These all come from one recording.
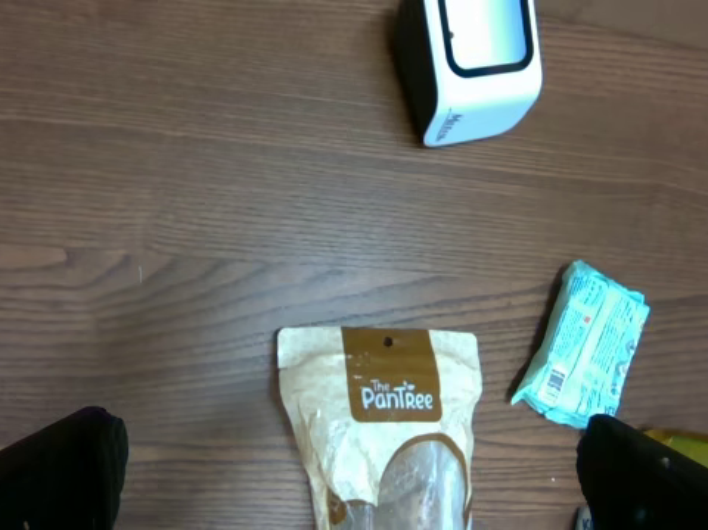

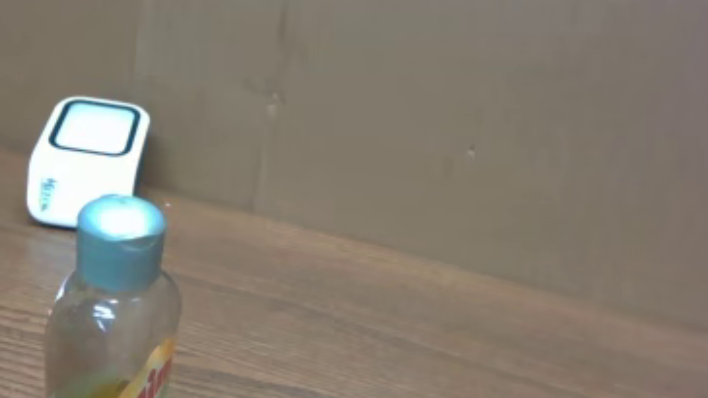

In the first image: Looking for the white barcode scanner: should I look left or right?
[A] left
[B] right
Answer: B
